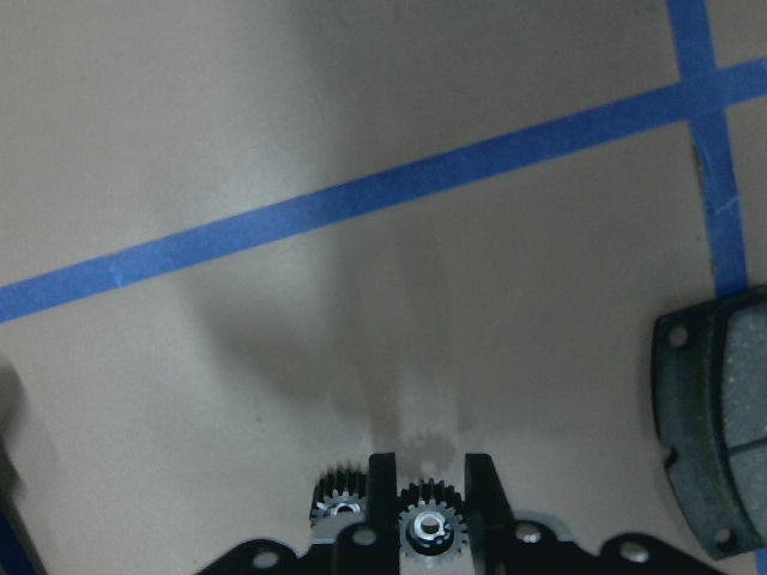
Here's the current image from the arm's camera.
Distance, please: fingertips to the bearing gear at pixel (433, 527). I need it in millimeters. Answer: Approximately 11 millimeters
